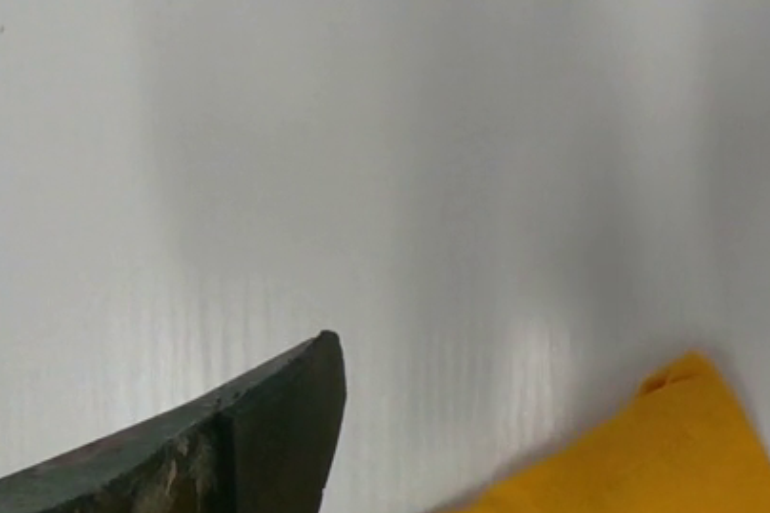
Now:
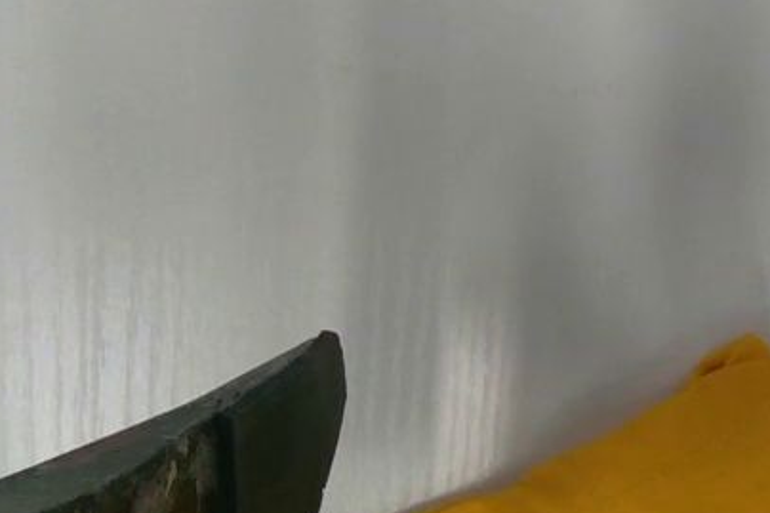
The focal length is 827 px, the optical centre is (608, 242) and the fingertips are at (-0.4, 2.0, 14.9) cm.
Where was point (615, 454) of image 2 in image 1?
[563, 473]
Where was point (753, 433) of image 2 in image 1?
[700, 449]
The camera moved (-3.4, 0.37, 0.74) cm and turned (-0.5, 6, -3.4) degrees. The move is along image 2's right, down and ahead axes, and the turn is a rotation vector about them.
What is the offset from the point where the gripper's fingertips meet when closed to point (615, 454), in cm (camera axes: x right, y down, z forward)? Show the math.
Same point in image 1: (563, 473)
Lens distortion: small
Corrected for the turn = (563, 473) rotated by (0.5, -6, 3.4) degrees = (462, 462)
Shift in x = 462 − 615 = -153 px
Pixels from centre = 462 − 608 = -146 px
Depth = (focal length × move right − pixels from centre × move ahead) / shift = (827 × (-3.4) − (-146) × 0.74) / (-153) = (-2811.8 − (-108.04)) / (-153) = -2703.76 / (-153) = 17.7 cm
Right of the camera = (x − centre x) × depth / focal length = (615 − 608) × 17.7 / 827 = 0.1 cm
Down from the camera = (y − centre y) × depth / focal length = (454 − 242) × 17.7 / 827 = 4.5 cm
From the fingertips = (right, down, depth) − fingertips = (0.1, 4.5, 17.7) − (-0.4, 2.0, 14.9) = (0.5, 2.5, 2.8) cm
Would closing now pinch that exact spot? no
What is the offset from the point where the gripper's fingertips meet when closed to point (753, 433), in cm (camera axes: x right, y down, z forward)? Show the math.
Same point in image 1: (700, 449)
Lens distortion: small
Corrected for the turn = (700, 449) rotated by (0.5, -6, 3.4) degrees = (601, 443)
Shift in x = 601 − 753 = -152 px
Pixels from centre = 601 − 608 = -7 px
Depth = (focal length × move right − pixels from centre × move ahead) / shift = (827 × (-3.4) − (-7) × 0.74) / (-152) = (-2811.8 − (-5.18)) / (-152) = -2806.62 / (-152) = 18.5 cm
Right of the camera = (x − centre x) × depth / focal length = (753 − 608) × 18.5 / 827 = 3.2 cm
Down from the camera = (y − centre y) × depth / focal length = (433 − 242) × 18.5 / 827 = 4.3 cm
From the fingertips = (right, down, depth) − fingertips = (3.2, 4.3, 18.5) − (-0.4, 2.0, 14.9) = (3.6, 2.3, 3.6) cm
Would closing now pinch that exact spot? no
